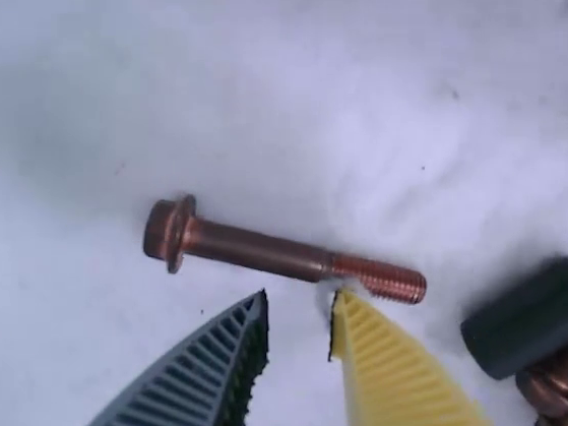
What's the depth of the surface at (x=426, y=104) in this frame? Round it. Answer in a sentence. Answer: The distance from the camera to the surface at (x=426, y=104) comes out to 0.12 m.
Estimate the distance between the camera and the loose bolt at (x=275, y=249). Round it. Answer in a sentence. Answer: Relative to the camera, the loose bolt at (x=275, y=249) sits at a depth of 0.13 m.
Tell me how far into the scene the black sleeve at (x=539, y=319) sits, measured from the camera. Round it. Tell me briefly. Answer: The black sleeve at (x=539, y=319) sits 0.12 m from the camera.
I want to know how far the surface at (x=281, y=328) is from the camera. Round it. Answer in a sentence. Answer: The range from the camera to the surface at (x=281, y=328) is 0.15 m.
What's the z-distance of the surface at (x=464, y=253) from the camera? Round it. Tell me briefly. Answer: The surface at (x=464, y=253) sits 0.13 m from the camera.
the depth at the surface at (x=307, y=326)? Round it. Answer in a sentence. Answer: The camera is separated from the surface at (x=307, y=326) by 0.15 m.
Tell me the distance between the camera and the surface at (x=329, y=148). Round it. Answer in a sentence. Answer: The distance from the camera to the surface at (x=329, y=148) comes out to 0.12 m.
